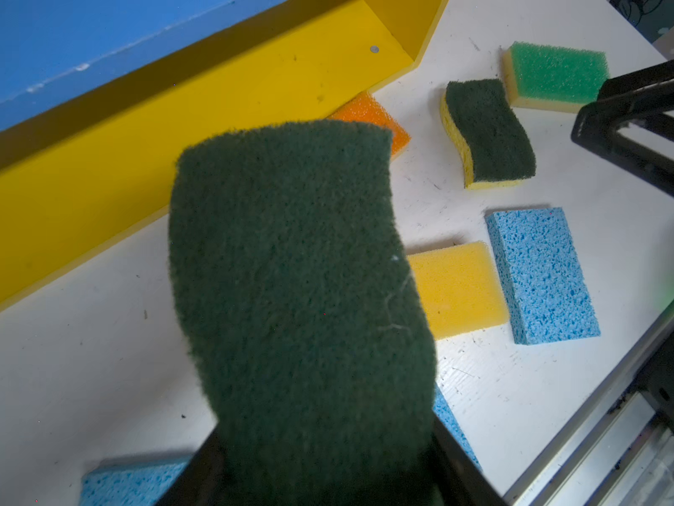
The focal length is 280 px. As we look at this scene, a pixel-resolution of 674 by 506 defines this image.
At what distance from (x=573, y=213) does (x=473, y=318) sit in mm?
179

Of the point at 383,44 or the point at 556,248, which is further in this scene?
the point at 383,44

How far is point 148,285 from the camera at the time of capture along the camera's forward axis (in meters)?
0.243

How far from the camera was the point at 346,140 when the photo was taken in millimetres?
71

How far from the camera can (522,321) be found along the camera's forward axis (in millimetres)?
263

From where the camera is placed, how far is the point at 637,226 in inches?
12.60

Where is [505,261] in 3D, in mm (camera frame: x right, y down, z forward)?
(159, 7, 276)

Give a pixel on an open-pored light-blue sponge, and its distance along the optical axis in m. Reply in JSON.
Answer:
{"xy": [542, 277], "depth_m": 0.275}

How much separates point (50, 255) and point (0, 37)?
16.3 cm

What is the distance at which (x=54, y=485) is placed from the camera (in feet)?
0.671

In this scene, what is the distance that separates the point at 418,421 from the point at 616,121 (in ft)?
0.488

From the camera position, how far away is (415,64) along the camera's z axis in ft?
1.061

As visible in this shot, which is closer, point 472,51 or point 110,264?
point 110,264

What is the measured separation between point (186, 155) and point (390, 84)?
0.312 meters

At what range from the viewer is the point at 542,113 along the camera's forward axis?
342mm

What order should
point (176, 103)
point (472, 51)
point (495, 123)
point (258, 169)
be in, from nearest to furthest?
point (258, 169) → point (176, 103) → point (495, 123) → point (472, 51)

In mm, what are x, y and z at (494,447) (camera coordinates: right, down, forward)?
(134, 155, 251)

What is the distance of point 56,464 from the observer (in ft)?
0.680

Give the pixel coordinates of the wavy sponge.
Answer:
(296, 306)
